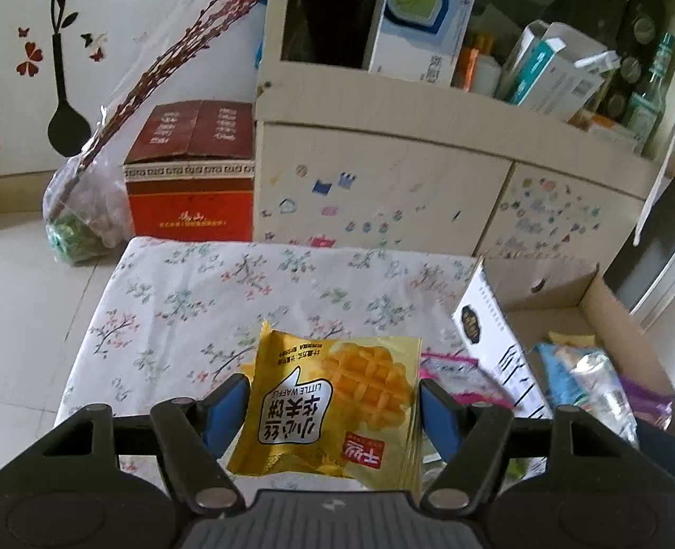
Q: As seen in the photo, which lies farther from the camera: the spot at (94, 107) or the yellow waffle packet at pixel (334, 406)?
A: the spot at (94, 107)
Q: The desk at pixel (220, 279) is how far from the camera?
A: approximately 38.8 centimetres
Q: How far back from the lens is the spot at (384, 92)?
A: approximately 33.5 centimetres
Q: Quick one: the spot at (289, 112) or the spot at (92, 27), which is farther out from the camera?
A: the spot at (92, 27)
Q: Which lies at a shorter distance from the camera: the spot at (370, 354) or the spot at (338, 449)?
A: the spot at (338, 449)
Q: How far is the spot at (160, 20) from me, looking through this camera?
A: approximately 61.7 centimetres
